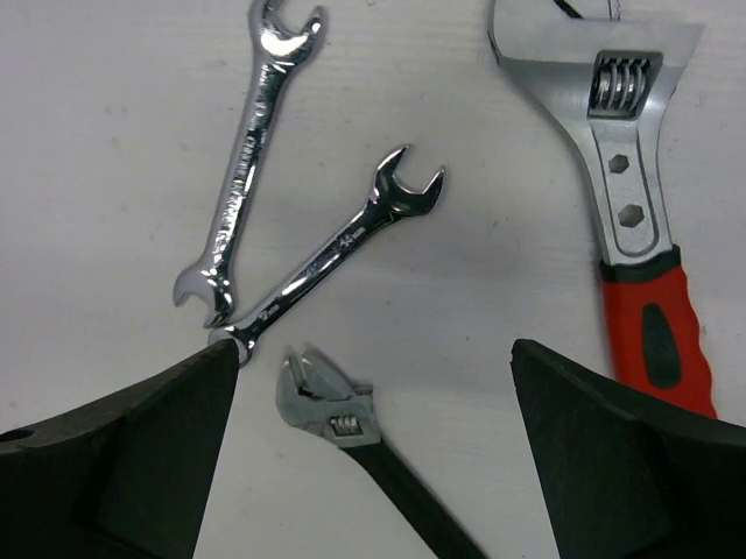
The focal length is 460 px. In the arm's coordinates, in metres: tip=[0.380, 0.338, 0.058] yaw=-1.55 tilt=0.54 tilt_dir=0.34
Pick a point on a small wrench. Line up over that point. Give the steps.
Small wrench: pixel (281, 49)
Where the gripper would land: (400, 287)
Gap right in the image ≈ -0.046 m
Gap up in the image ≈ 0.100 m
Image right, in the arm's axes = (cos(yaw), sin(yaw)) = (cos(-1.55), sin(-1.55)) = (0.021, -1.000)
Image up, in the arm's axes = (-sin(yaw), cos(yaw)) = (1.000, 0.021)
Move = gap right × image right + gap up × image up = -0.046 × (0.021, -1.000) + 0.100 × (1.000, 0.021) = (0.099, 0.048) m
Goal = tip + move = (0.380, 0.338) + (0.099, 0.048) = (0.479, 0.386) m
Distance to move = √(0.099² + 0.048²) = 0.110 m
Lined up to begin with (within 0.02 m)? 0.110 ≥ 0.02, so no
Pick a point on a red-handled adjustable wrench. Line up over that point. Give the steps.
Red-handled adjustable wrench: pixel (604, 75)
Where the gripper would land: (400, 287)
Gap right in the image ≈ 0.073 m
Gap up in the image ≈ 0.087 m
Image right, in the arm's axes = (cos(yaw), sin(yaw)) = (cos(-1.55), sin(-1.55)) = (0.021, -1.000)
Image up, in the arm's axes = (-sin(yaw), cos(yaw)) = (1.000, 0.021)
Move = gap right × image right + gap up × image up = 0.073 × (0.021, -1.000) + 0.087 × (1.000, 0.021) = (0.089, -0.071) m
Goal = tip + move = (0.380, 0.338) + (0.089, -0.071) = (0.469, 0.267) m
Distance to move = √(0.089² + (-0.071)²) = 0.114 m
Lined up to begin with (within 0.02 m)? 0.114 ≥ 0.02, so no
